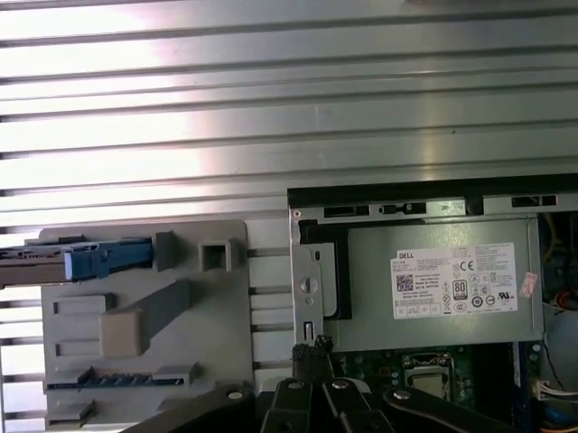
how far apart the surface at (251,396) and the surface at (513,184)
I need it in cm.
18.9
Camera distance of the surface at (447,381) in cm?
35.4
How far from the camera would you say the surface at (261,275) is in cm?
37.7
From this vantage point, how far off is the surface at (265,142) in cm?
37.8
